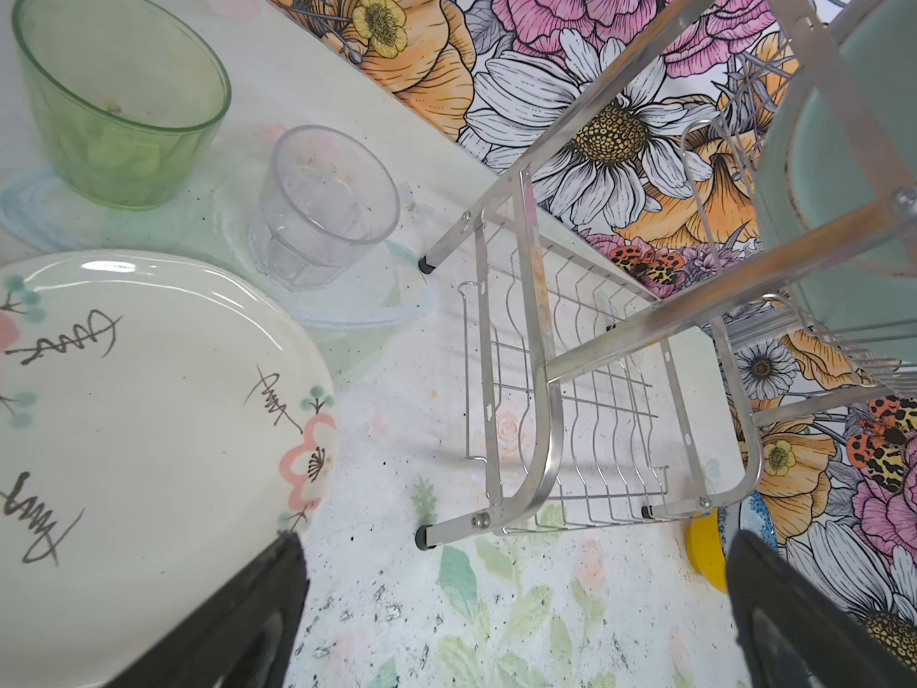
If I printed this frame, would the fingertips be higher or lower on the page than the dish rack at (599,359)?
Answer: The fingertips are lower in the frame.
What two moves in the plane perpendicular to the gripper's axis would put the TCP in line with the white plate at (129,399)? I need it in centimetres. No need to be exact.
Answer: Shift 21 cm left and 6 cm down.
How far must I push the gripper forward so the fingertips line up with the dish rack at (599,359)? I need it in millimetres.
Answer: About 131 mm.
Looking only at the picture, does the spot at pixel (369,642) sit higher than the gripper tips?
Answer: No.
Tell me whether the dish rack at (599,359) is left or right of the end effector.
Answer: I'm going with right.
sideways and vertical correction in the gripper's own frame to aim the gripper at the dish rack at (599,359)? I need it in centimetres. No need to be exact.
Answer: Go 5 cm right and 3 cm down.
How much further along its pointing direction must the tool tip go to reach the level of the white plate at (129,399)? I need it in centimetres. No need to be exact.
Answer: Roughly 13 cm ahead of the tips.
